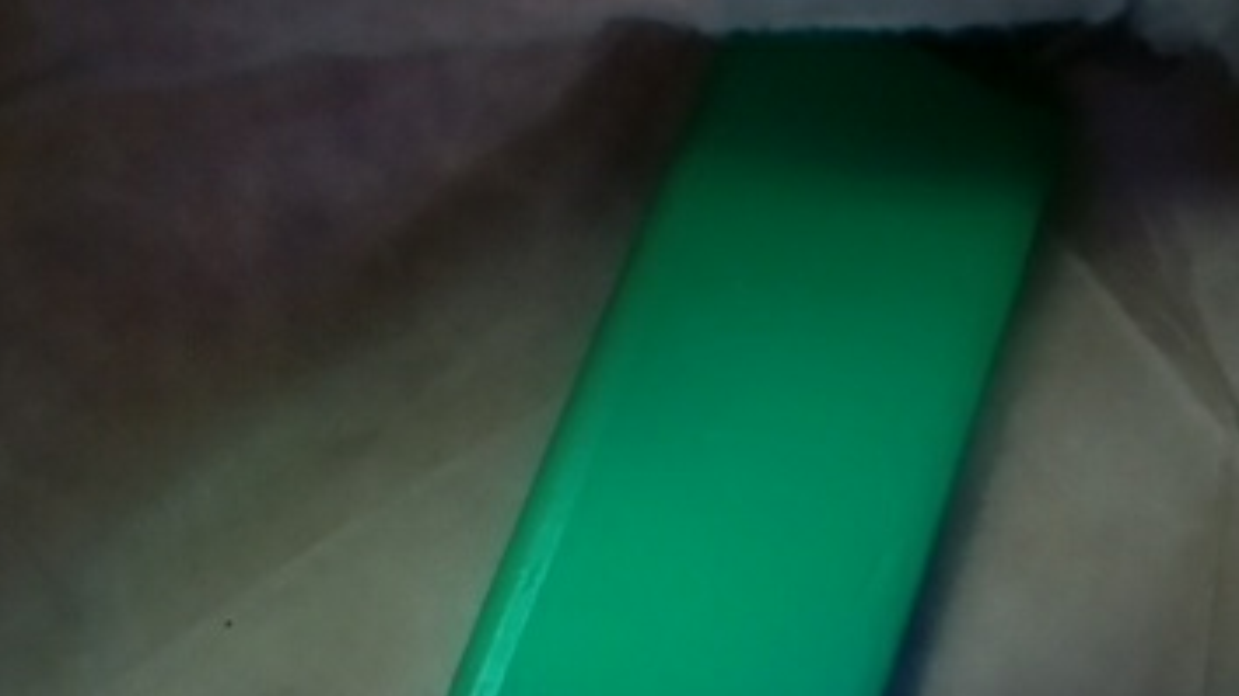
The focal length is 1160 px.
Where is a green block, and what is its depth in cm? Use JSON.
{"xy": [687, 634], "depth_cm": 8.6}
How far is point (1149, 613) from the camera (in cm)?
9.9
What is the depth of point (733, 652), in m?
0.085
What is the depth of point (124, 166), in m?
0.095
